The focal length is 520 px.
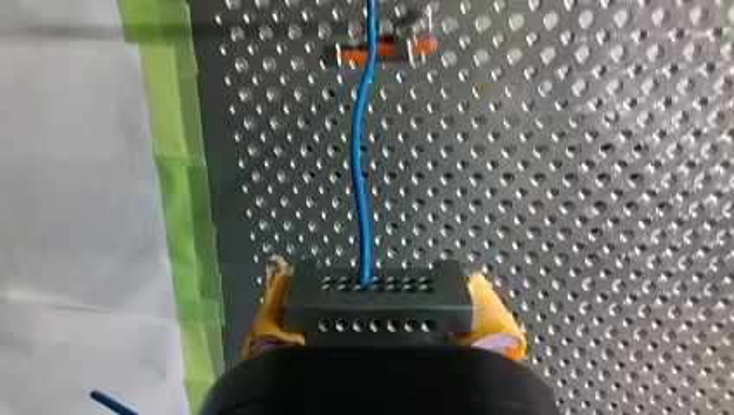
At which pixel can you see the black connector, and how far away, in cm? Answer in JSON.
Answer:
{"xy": [378, 300], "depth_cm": 11.3}

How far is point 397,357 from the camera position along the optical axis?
0.083 meters

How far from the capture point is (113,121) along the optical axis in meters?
0.397

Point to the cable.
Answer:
(359,173)

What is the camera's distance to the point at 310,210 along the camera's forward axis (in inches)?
15.43

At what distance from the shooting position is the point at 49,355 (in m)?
0.528

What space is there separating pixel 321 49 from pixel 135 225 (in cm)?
21.8

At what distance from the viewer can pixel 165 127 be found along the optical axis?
38.7cm

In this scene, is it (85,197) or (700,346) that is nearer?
(700,346)

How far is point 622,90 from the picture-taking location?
1.052 feet

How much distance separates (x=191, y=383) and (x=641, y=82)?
441mm

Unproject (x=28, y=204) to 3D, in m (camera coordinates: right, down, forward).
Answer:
(-0.299, -0.015, 0.458)

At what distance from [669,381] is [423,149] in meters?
0.258

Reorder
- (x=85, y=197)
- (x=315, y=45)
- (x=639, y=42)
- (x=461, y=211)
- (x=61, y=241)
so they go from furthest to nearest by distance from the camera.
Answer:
(x=61, y=241) > (x=85, y=197) > (x=461, y=211) > (x=315, y=45) > (x=639, y=42)

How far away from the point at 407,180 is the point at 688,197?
0.598ft

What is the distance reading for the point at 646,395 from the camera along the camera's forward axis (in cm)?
40.5

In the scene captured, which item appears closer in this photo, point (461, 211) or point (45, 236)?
point (461, 211)

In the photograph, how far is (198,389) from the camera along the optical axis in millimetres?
490

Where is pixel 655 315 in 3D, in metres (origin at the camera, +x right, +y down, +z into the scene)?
(0.205, 0.067, 0.376)
